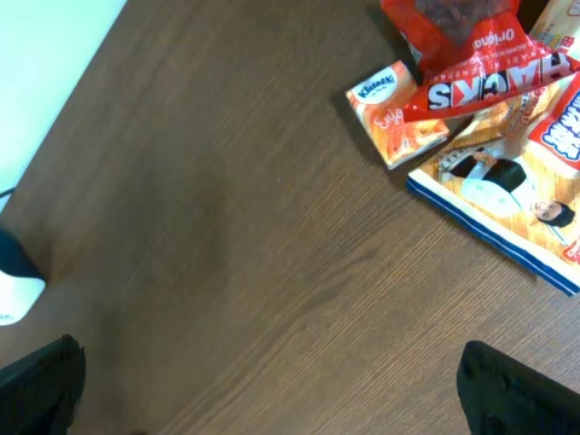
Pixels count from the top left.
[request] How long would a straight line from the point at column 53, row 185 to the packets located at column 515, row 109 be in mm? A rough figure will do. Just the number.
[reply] 522
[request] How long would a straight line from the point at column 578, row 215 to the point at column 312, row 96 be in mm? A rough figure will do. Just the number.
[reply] 232
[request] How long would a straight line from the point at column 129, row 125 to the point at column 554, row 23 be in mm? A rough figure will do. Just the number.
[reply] 417
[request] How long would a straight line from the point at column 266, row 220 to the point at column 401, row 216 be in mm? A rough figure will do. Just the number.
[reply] 128
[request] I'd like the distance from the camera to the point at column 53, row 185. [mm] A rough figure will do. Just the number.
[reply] 502
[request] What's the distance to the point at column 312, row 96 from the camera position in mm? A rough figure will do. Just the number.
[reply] 378
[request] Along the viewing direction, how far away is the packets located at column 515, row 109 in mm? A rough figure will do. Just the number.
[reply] 293
